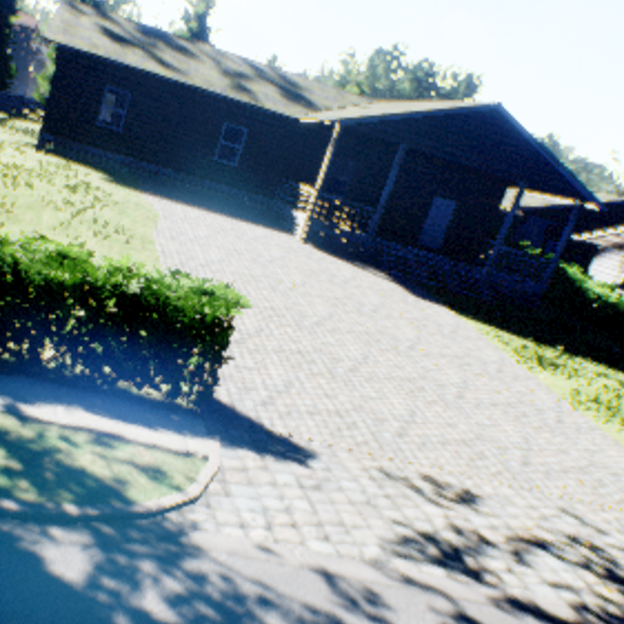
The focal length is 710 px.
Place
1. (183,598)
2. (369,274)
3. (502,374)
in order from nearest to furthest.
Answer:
(183,598)
(502,374)
(369,274)

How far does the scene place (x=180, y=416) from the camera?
9.94 m

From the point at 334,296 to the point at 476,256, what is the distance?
15.6 m

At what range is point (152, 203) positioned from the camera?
932 inches

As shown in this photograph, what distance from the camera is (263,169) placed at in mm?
30040

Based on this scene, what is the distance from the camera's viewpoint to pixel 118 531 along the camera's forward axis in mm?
6764

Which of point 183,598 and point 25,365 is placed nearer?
point 183,598

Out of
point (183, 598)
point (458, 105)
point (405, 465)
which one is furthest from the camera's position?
point (458, 105)

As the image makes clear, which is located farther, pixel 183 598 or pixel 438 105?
pixel 438 105

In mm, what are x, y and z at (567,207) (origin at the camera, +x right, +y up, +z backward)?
(13129, 5608, -41276)

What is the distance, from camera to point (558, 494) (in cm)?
1294

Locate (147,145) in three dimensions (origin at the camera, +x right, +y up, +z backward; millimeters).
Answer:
(-6797, 6820, -28232)

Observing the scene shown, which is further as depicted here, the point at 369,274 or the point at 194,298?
the point at 369,274

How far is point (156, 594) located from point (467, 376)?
492 inches

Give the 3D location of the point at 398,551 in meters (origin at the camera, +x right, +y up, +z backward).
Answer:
(0.93, -2.78, -8.60)

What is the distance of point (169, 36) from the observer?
31.5 meters

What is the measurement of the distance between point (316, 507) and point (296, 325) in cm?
791

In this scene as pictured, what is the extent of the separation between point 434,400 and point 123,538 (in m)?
9.37

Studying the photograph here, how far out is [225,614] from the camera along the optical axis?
623 centimetres

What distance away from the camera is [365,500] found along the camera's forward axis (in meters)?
9.56

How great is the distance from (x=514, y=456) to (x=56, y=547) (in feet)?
31.5

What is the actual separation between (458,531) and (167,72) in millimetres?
22415

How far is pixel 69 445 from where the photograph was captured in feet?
25.8
